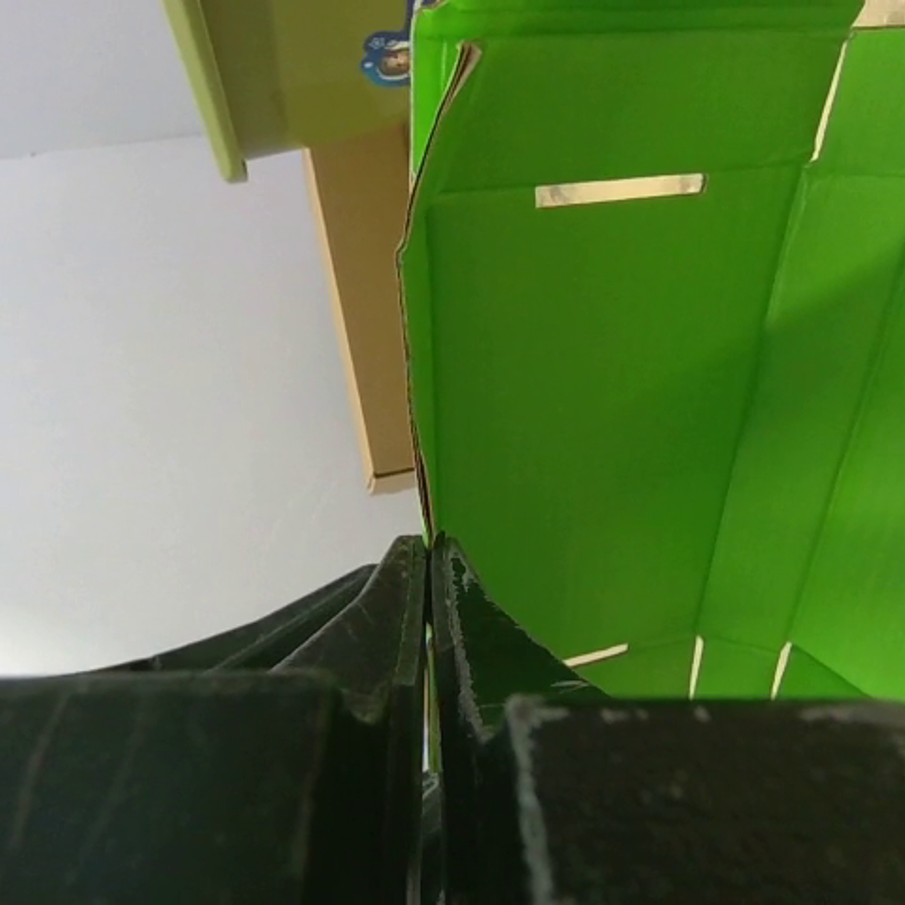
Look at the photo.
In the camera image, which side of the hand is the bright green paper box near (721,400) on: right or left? right
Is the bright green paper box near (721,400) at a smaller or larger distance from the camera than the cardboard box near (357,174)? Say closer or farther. closer
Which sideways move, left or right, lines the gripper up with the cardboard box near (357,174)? left
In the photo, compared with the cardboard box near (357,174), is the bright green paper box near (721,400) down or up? down
